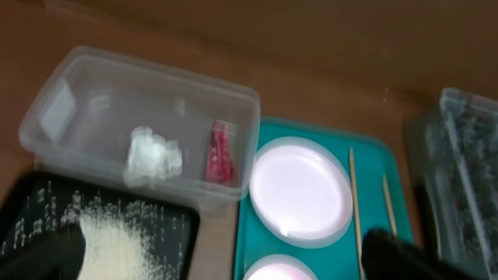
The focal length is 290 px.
<question>Depth estimate for the black tray located at 18,224, please.</question>
<answer>410 mm.</answer>
<question>Exercise: find the lateral displacement from the fingertips to the black tray located at 18,224.</question>
<answer>Left 294 mm.</answer>
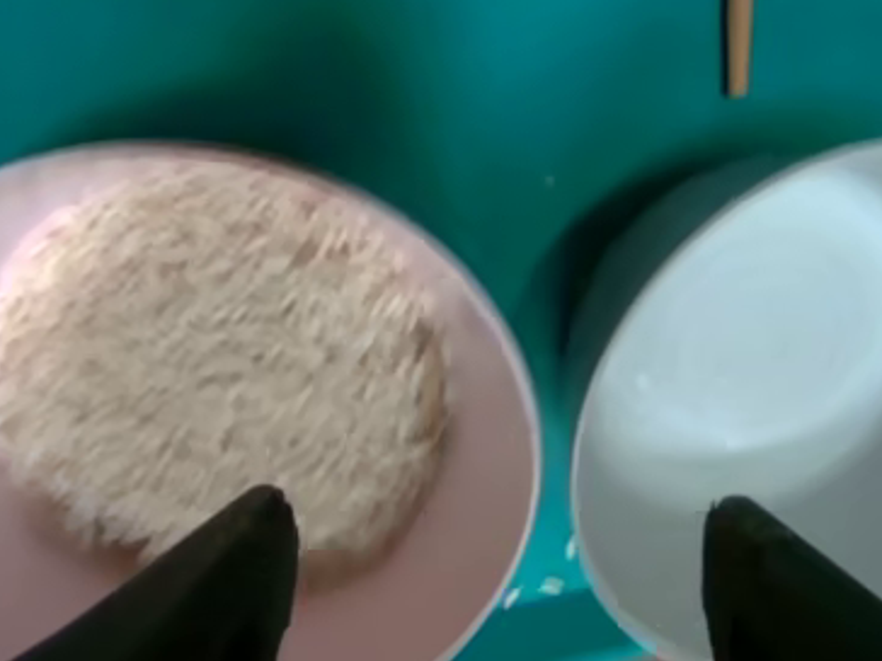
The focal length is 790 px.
<question>Depth estimate for the bowl located at 854,383, please.</question>
<answer>205 mm.</answer>
<question>Exercise: find the lateral displacement from the fingertips to the bowl located at 854,383.</question>
<answer>Right 92 mm.</answer>
